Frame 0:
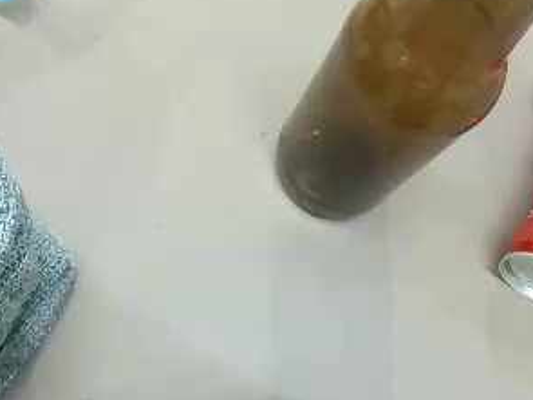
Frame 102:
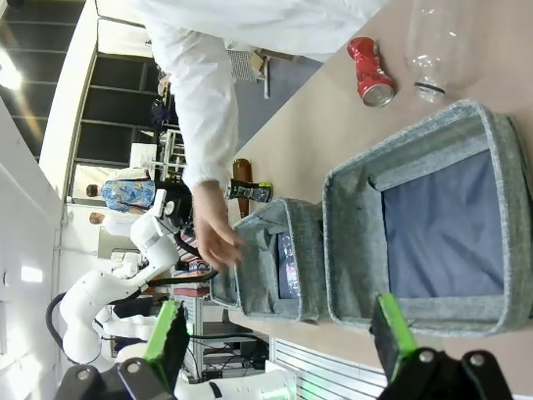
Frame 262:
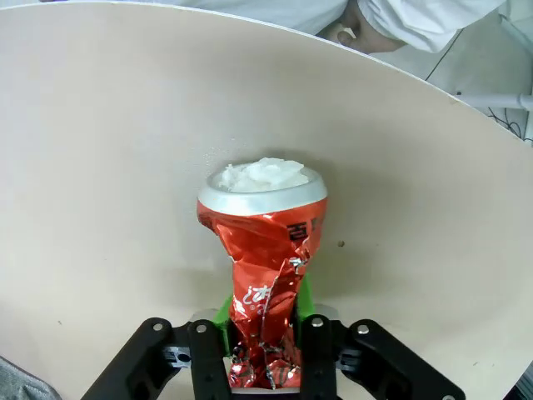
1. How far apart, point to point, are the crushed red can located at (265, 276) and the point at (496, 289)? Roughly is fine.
0.19 metres
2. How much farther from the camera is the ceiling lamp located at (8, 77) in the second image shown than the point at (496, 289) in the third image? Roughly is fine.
3.76 metres
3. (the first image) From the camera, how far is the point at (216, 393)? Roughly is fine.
0.26 metres
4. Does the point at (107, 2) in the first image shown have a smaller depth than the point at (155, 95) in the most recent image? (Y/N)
N
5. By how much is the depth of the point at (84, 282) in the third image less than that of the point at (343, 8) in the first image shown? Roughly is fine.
0.17 metres
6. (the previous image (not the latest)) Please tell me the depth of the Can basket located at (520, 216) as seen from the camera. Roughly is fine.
0.26 metres
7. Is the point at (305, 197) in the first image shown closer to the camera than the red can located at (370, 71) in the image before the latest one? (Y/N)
Y
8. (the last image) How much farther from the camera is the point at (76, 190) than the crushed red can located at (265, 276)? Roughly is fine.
0.04 metres
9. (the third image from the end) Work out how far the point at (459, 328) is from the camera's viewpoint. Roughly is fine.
0.29 metres
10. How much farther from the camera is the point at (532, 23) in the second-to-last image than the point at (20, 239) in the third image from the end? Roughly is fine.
0.11 metres
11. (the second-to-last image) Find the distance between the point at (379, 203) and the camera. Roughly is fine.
0.52 metres
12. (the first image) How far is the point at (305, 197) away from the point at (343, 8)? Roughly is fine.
0.11 metres
